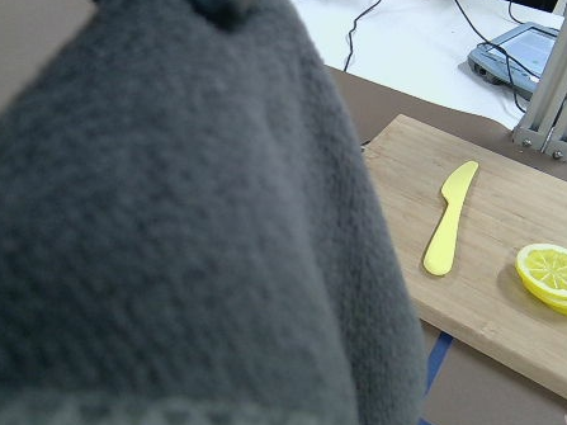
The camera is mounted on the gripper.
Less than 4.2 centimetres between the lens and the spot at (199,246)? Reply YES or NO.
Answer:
NO
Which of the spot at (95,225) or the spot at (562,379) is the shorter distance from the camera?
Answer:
The spot at (95,225)
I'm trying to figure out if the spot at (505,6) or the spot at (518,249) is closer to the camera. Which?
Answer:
The spot at (518,249)
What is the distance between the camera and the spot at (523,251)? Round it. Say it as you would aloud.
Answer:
Forty-nine centimetres
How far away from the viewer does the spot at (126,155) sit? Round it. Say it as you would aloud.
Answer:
Nine centimetres
